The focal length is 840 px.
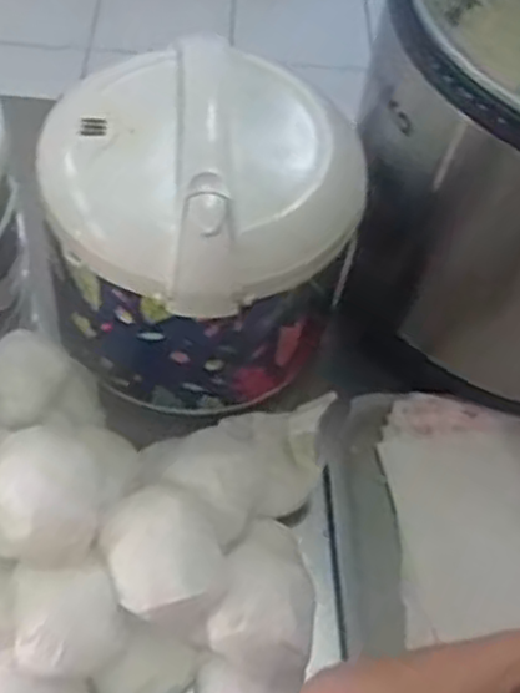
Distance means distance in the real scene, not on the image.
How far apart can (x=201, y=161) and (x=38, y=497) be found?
27.7cm

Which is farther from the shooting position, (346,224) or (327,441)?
(327,441)

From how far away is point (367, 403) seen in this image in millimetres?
755

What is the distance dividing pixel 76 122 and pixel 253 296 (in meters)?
0.193

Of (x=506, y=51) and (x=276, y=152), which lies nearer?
(x=276, y=152)

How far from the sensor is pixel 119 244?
22.98 inches

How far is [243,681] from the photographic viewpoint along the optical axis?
58.6 centimetres

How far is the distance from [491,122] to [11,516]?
397 mm

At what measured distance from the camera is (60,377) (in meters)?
0.659

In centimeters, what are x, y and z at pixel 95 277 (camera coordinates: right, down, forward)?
(-11.9, -5.0, 59.4)

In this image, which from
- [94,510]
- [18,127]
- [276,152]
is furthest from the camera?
[18,127]

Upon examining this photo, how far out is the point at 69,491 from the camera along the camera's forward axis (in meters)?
0.560

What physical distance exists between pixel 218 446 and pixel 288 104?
272 millimetres

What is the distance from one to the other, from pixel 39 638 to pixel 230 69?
1.422ft

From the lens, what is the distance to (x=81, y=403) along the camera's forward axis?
673mm

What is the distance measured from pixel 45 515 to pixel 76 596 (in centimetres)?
6.4

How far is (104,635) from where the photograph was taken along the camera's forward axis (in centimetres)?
57.0

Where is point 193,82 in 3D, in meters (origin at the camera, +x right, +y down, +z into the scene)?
(-0.053, -0.211, 0.645)

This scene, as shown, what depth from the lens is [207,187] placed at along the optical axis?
21.89 inches

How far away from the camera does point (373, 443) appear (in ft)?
2.442

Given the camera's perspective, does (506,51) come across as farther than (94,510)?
Yes

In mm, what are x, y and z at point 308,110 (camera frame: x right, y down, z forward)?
(38, -189, 653)

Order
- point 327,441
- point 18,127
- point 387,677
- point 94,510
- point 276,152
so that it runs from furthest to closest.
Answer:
point 18,127 → point 327,441 → point 276,152 → point 94,510 → point 387,677
